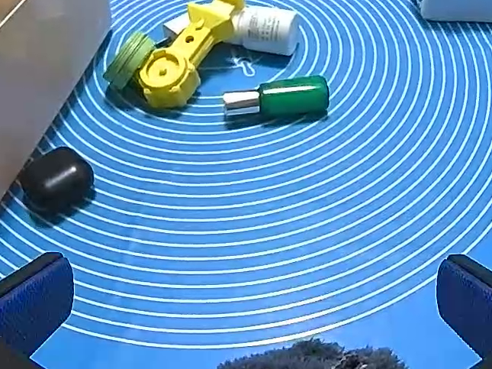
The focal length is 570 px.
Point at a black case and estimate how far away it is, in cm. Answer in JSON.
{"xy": [56, 177], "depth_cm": 35.4}
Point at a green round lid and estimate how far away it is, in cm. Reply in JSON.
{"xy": [128, 59], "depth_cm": 41.7}
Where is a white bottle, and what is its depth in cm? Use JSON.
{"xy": [265, 30], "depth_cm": 45.4}
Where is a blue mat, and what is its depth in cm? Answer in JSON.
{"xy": [343, 188], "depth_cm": 37.3}
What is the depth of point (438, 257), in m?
0.33
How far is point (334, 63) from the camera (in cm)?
46.7
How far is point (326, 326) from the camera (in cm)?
30.1
